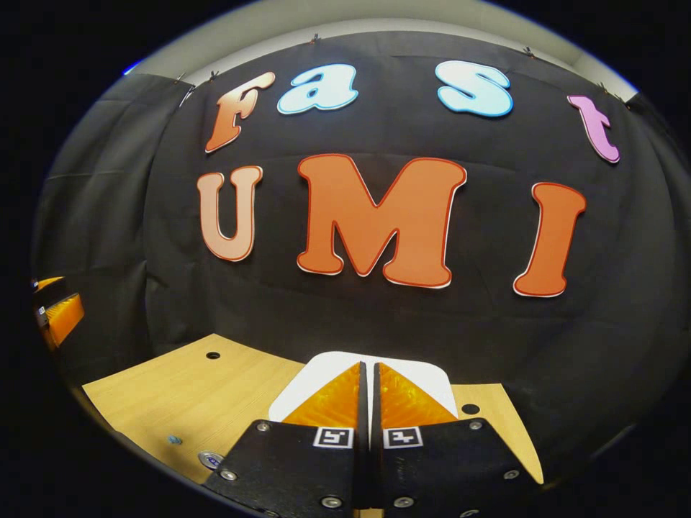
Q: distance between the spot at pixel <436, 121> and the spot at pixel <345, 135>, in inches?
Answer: 7.5
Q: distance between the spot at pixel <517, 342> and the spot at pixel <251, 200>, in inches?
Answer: 30.0
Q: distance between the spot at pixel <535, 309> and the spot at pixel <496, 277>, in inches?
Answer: 5.7
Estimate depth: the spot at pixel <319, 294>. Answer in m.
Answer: 0.534
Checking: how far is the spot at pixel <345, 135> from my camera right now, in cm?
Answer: 41.6
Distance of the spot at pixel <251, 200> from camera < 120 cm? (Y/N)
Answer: Y
